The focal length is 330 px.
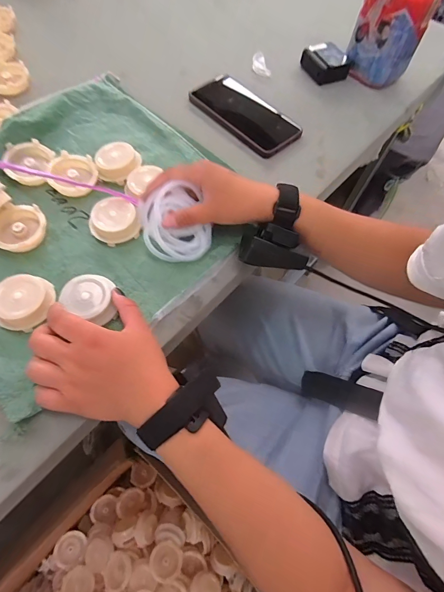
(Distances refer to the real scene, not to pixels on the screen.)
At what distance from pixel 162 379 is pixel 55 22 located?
65.2cm

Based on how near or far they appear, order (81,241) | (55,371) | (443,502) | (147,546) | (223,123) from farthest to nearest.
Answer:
(147,546) > (223,123) > (81,241) > (55,371) > (443,502)

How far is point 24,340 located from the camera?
32.1 cm

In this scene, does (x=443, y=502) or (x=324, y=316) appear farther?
(x=324, y=316)

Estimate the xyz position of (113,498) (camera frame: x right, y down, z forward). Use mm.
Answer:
(-229, 429, 698)

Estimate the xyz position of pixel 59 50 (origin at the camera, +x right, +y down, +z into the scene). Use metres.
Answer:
(-0.269, -0.408, 0.546)

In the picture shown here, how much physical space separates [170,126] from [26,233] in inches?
9.21

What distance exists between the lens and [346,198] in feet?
2.797

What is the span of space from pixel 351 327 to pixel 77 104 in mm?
488

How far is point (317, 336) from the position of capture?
0.468m

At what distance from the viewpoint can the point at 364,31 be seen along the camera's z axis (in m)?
0.483

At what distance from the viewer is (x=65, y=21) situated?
0.570m

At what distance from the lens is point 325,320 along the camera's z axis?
477 mm

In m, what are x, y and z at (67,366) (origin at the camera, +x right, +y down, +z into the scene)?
(-0.130, 0.059, 0.278)

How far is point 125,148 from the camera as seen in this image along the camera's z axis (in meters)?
0.411

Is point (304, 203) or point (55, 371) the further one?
point (304, 203)

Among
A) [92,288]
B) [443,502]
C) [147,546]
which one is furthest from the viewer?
[147,546]

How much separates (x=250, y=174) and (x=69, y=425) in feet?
1.185

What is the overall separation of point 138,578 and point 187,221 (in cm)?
64.0

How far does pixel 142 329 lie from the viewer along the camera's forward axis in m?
0.310

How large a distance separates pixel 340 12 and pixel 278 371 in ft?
2.393

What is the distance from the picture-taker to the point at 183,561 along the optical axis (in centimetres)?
60.7
